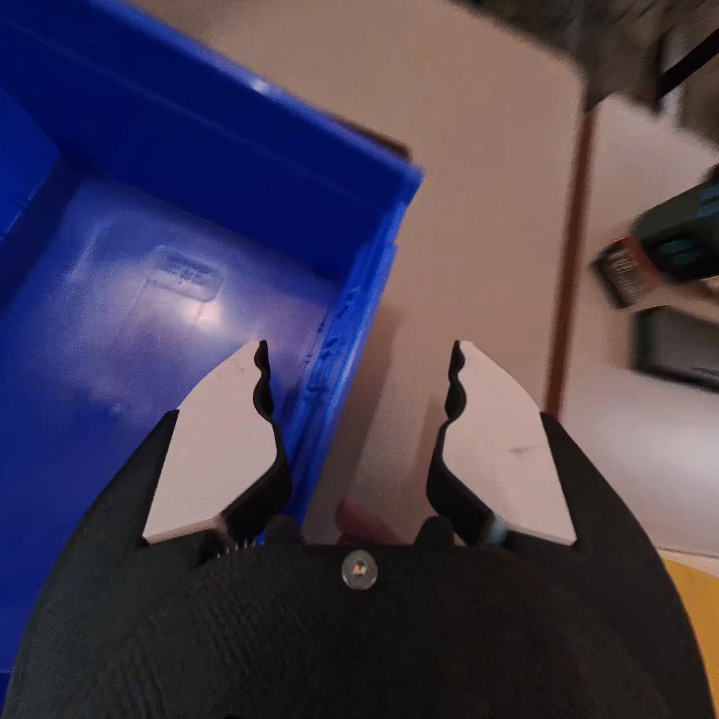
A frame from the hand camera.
Input: How far is the surface at (470, 300) from me, looking through this camera? No need to be exact. Tell me briefly.
Output: The depth is 24 centimeters.
Input: Checking: how far is the surface at (386, 291) from my camera right now? No need to be exact. Tell me briefly.
Output: Depth: 22 centimeters.
Input: what depth is the surface at (297, 250) at
No need to be exact. Tell me briefly.
Output: The depth is 20 centimeters.
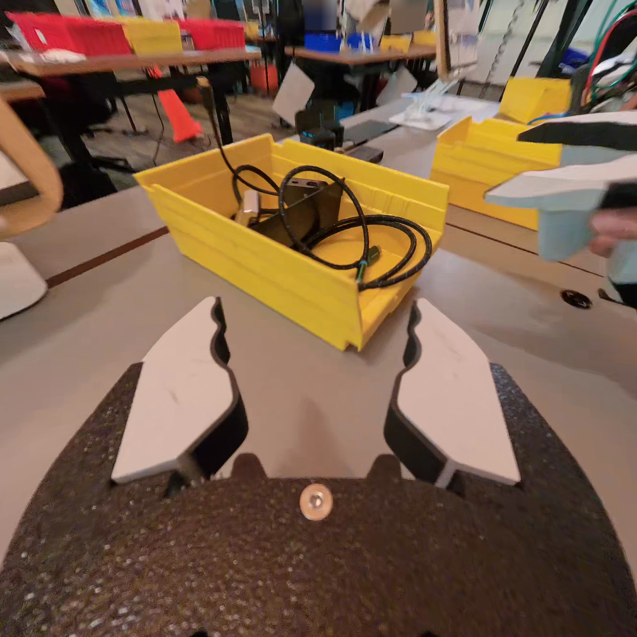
Input: How far is the surface at (77, 263) from me, looking through this camera? No need to be exact. Tell me briefly.
Output: The depth is 34 centimeters.
Input: Checking: how far is the surface at (617, 308) from my camera right now? No need to be exact. Tell me briefly.
Output: Depth: 33 centimeters.
Input: what depth is the surface at (517, 9) at
No need to be exact. Tell me briefly.
Output: The depth is 355 centimeters.
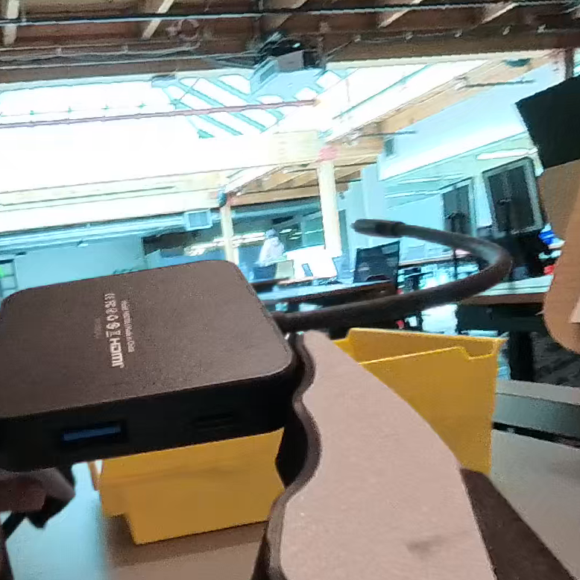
Input: How far is the surface at (358, 505) from me, looking through this camera? No need to be exact. Tell me briefly.
Output: The depth is 8 centimeters.
Input: Checking: how far is the surface at (234, 338) from my camera right now? No need to be exact. Tell me briefly.
Output: Depth: 12 centimeters.
Input: what depth is the surface at (395, 437) at
No need to be exact. Tell me briefly.
Output: The depth is 10 centimeters.
